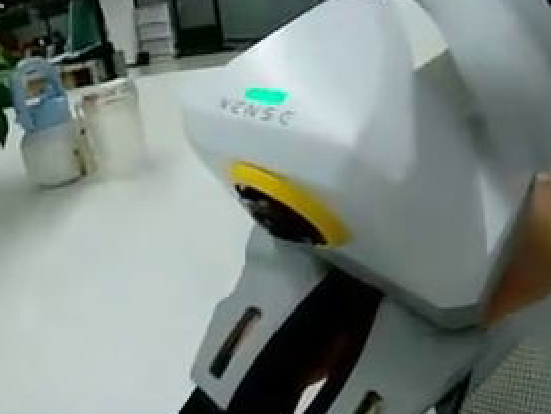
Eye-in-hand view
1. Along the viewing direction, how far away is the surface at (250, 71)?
84 millimeters
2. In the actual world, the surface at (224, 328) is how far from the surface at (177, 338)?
189 millimeters
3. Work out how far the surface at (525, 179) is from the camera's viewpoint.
80 millimeters
